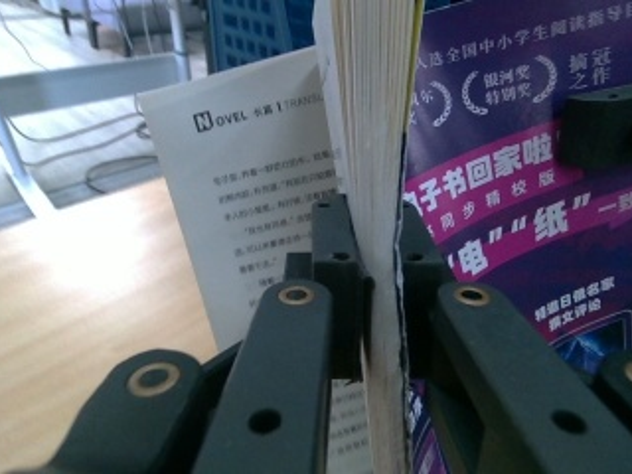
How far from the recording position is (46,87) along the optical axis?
157.5cm

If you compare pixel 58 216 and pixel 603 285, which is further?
pixel 58 216

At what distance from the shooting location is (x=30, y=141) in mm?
1950

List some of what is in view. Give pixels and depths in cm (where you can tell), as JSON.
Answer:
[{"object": "white inner page", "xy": [247, 178]}, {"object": "fanned page block", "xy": [374, 119], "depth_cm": 8.2}]

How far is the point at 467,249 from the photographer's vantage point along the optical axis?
0.477ft

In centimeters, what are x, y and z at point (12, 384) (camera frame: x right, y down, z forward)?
(-19.3, 9.4, 27.9)

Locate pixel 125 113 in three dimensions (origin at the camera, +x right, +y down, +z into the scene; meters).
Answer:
(-0.984, -0.640, 2.249)

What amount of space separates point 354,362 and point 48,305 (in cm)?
33.1

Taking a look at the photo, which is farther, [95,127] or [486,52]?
[95,127]

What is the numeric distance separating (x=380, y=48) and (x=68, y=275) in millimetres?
366

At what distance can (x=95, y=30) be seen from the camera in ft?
10.017

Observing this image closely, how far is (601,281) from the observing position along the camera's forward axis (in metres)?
0.158

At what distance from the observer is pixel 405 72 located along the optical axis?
78 millimetres

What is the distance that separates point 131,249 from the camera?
394mm

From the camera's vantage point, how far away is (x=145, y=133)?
2.084 meters

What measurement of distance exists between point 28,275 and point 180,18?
5.791 feet

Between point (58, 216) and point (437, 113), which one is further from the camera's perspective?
point (58, 216)

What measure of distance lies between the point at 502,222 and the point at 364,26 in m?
0.095
